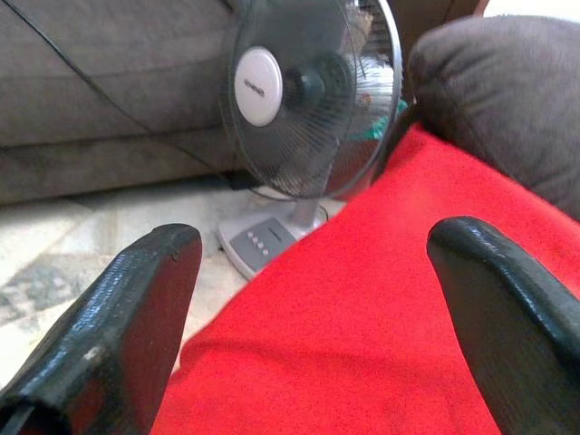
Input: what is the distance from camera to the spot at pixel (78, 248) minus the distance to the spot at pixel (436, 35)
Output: With the spot at pixel (436, 35) set to zero depth, the spot at pixel (78, 248) sits at 375 millimetres.
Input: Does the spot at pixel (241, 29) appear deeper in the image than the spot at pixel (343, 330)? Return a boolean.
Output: True
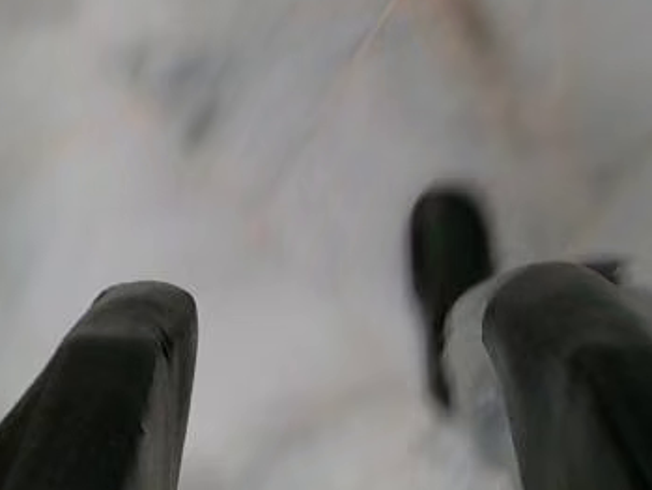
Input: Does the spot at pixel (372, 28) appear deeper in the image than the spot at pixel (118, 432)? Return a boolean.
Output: True
